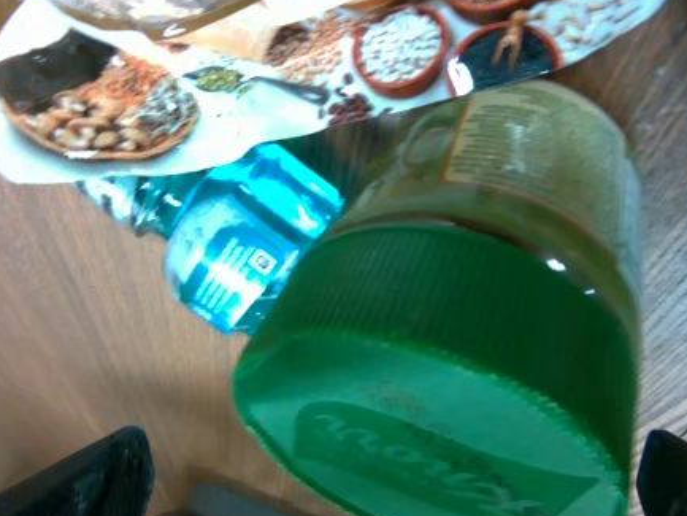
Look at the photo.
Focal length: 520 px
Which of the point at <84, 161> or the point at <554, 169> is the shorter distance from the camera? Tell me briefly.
The point at <554, 169> is nearer the lens.

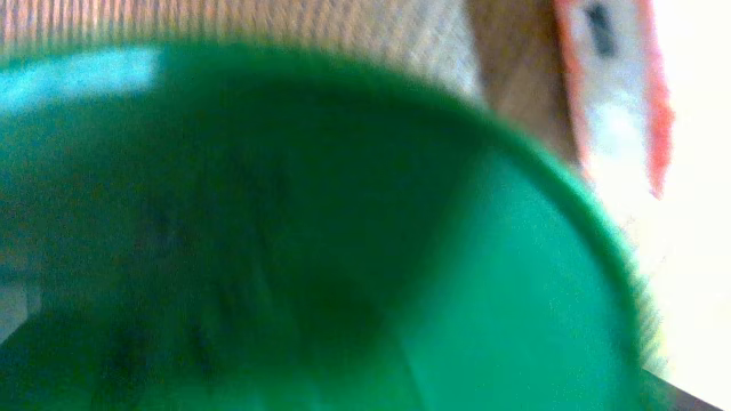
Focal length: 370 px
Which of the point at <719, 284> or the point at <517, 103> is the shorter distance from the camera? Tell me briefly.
The point at <517, 103> is nearer the lens.

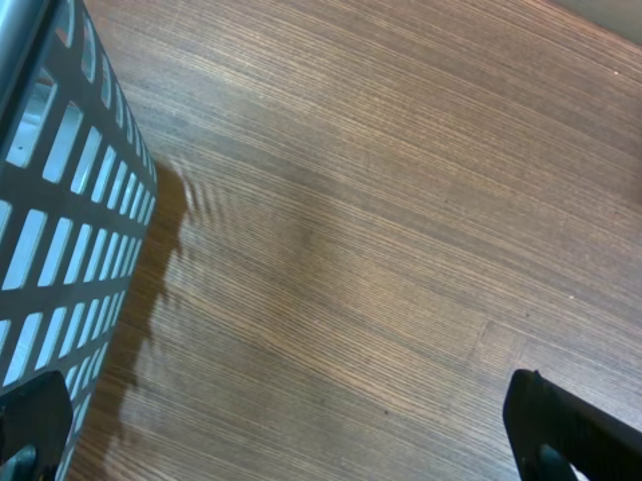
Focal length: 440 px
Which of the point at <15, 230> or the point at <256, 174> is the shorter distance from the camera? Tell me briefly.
The point at <15, 230> is nearer the lens.

